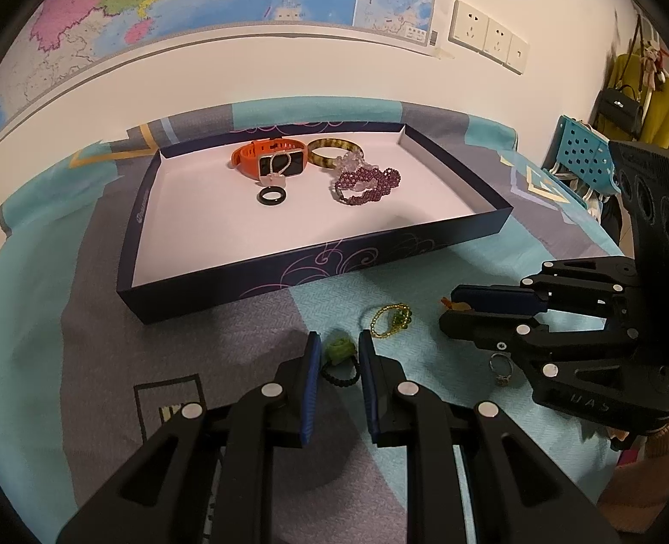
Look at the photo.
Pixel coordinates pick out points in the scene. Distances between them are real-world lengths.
So how far is the spot at pixel (401, 294) from the spot at pixel (235, 78)?
Answer:
12.6 in
Tell me the depth offset from the spot at pixel (185, 387) to the spot at pixel (479, 130).
Answer:
12.7 in
What depth would a depth sensor at the camera report for the spot at pixel (400, 251)?
Answer:
6.7 in
What's the camera depth reading for the spot at pixel (332, 134)?
Answer:
10.9 in
Which object has the greater depth, the spot at pixel (213, 275) or the spot at pixel (401, 294)?
Answer:
the spot at pixel (401, 294)
Estimate how far from the lens the spot at pixel (235, 78) is.
Answer:
9.9 in
